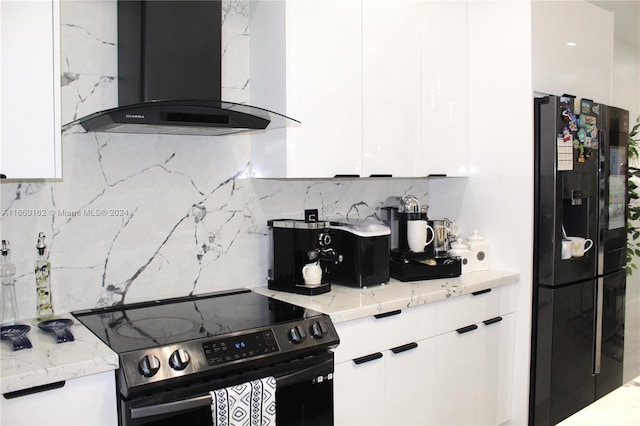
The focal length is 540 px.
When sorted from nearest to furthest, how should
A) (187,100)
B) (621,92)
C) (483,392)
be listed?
(187,100)
(483,392)
(621,92)

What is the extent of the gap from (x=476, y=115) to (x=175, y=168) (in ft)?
5.47

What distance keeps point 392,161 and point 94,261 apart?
4.71 ft

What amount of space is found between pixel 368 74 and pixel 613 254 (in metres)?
1.76

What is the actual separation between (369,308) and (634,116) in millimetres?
4215

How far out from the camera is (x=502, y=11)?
2854mm

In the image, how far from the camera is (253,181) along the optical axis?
2611 millimetres

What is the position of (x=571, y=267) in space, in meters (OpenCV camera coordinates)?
(1.31, 0.28, 2.81)

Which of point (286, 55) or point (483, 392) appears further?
point (483, 392)

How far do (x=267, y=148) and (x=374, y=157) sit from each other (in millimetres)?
518

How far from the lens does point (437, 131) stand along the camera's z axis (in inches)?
113

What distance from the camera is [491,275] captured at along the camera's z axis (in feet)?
9.28

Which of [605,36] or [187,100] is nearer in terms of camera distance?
[187,100]

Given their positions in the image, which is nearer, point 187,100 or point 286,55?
point 187,100

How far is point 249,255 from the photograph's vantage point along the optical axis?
2615mm

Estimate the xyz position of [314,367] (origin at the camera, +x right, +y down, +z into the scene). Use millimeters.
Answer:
(-20, 556, 1940)

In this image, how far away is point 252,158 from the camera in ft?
8.52

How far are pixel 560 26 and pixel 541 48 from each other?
0.23 meters

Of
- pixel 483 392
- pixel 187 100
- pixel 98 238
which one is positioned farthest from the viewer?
pixel 483 392

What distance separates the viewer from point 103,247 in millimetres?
2199

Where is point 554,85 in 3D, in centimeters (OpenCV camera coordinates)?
(124, -67, 285)

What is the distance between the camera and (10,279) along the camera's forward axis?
1915 mm

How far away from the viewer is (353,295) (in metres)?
2.40
